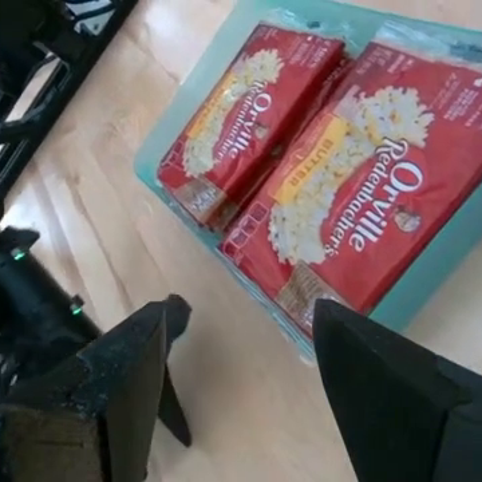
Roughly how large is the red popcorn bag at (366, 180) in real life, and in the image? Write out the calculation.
True span ~ 16.8 cm
Edge pixels: (268, 295), (481, 47)
Span in pixels = sqrt((481 - 268)**2 + (295 - 47)**2) = 327 px
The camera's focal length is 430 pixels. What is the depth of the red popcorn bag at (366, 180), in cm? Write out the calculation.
Distance = focal length * true span / span in pixels = 430 * 16.8 / 327 = 22.1 cm
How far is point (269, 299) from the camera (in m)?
0.252
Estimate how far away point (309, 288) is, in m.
0.236
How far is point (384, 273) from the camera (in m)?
0.213
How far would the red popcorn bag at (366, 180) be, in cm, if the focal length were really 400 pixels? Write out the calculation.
Distance = focal length * true span / span in pixels = 400 * 16.8 / 327 = 20.6 cm
